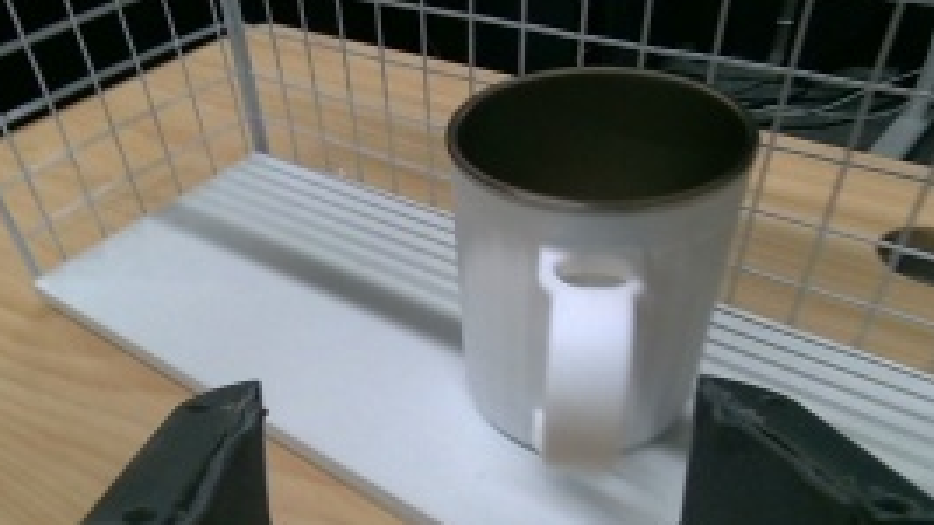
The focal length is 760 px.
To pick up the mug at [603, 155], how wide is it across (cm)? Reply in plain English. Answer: I'd estimate 7.3 cm.
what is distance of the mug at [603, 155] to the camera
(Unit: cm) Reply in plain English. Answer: Estimated at 25.5 cm.
